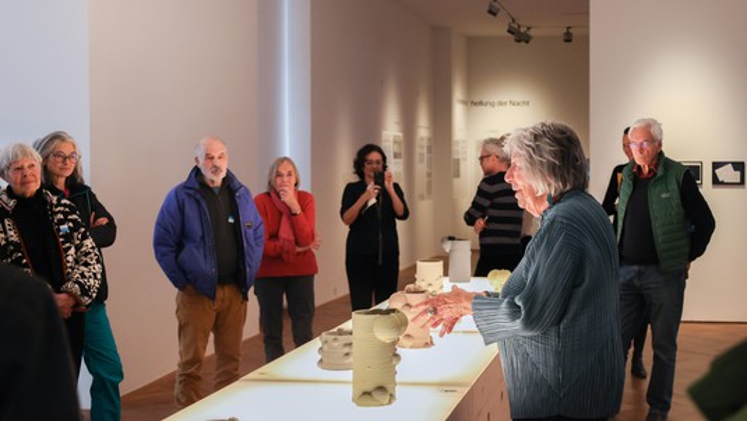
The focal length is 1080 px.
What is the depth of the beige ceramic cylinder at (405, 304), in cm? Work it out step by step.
Edges: (408, 285), (415, 348)
True span: about 22.8 cm
Apparent span = sqrt((415 - 408)^2 + (348 - 285)^2) = 63 px
Distance from the camera = focal length * true span / apparent span = 1080 * 22.8 / 63 = 390.9 cm
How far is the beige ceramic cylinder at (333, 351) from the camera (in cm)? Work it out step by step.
Edges: (337, 327), (337, 370)
True span: about 13.7 cm
Apparent span = 370 - 327 = 43 px
Distance from the camera = focal length * true span / apparent span = 1080 * 13.7 / 43 = 344.1 cm
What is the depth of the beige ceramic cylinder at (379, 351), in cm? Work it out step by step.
Edges: (379, 307), (379, 406)
True span: about 26.2 cm
Apparent span = 406 - 307 = 99 px
Distance from the camera = focal length * true span / apparent span = 1080 * 26.2 / 99 = 285.8 cm
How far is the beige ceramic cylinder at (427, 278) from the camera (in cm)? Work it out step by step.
Edges: (430, 259), (430, 293)
True span: about 15.8 cm
Apparent span = 293 - 259 = 34 px
Distance from the camera = focal length * true span / apparent span = 1080 * 15.8 / 34 = 501.9 cm
